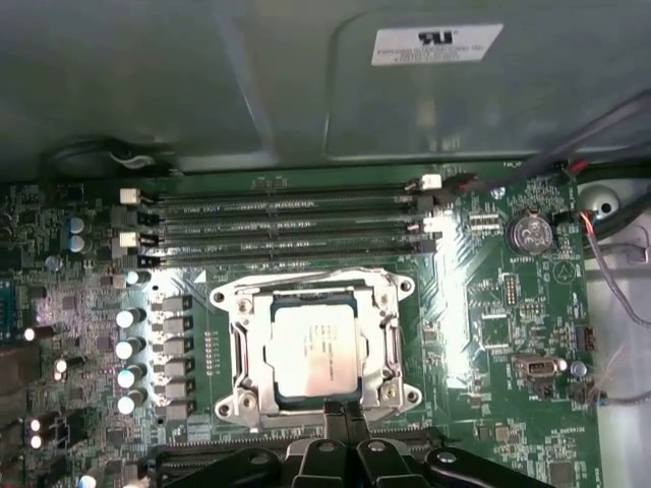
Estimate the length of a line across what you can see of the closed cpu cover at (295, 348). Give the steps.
Physical size ~ 8.3 cm
Opposite edges: (231, 352), (400, 343)
Size in the image = sqrt((400 - 231)**2 + (352 - 343)**2) = 169 px
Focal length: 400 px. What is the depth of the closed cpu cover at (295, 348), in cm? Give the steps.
Depth = focal length * physical size / size in the image = 400 * 8.3 / 169 = 19.6 cm
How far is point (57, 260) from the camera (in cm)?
19.8
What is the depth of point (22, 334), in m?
0.197
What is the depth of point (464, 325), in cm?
20.5
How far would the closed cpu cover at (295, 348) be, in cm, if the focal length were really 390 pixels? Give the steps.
Depth = focal length * physical size / size in the image = 390 * 8.3 / 169 = 19.2 cm
